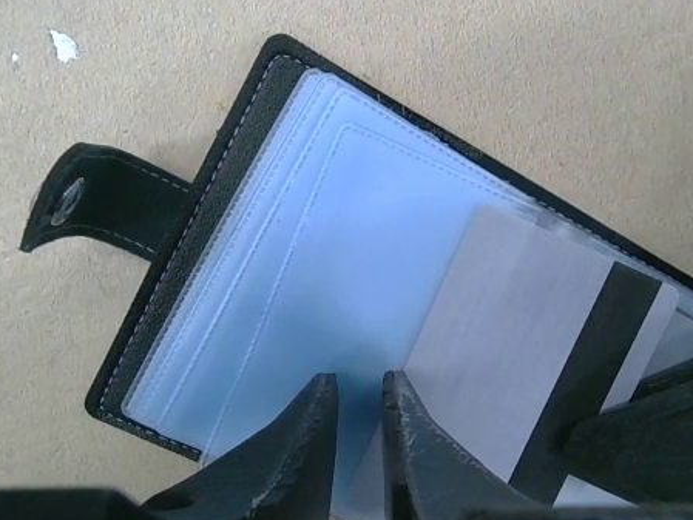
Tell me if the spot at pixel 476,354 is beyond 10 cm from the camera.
Yes

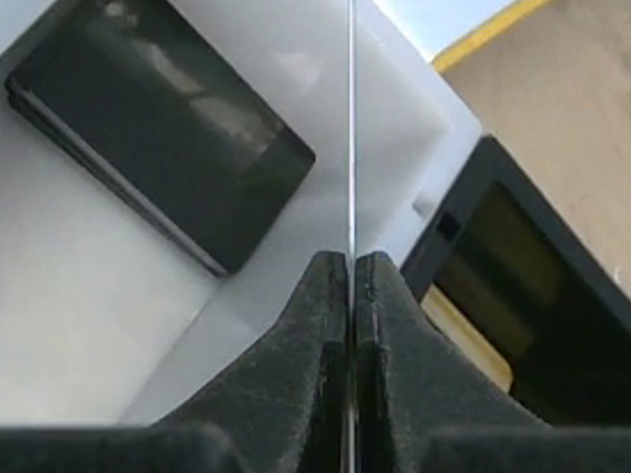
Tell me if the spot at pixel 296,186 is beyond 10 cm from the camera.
Yes

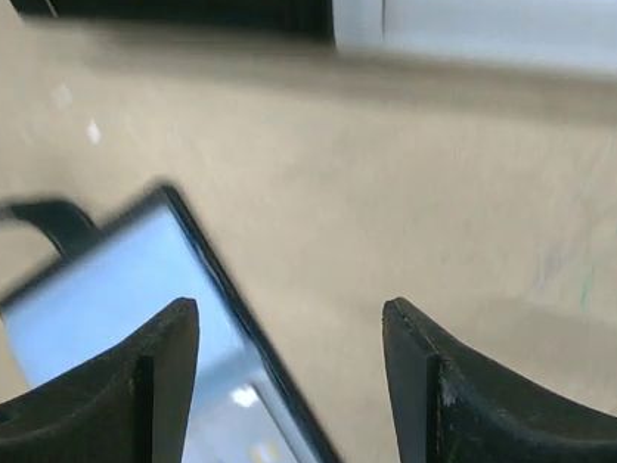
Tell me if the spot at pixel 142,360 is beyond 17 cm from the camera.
No

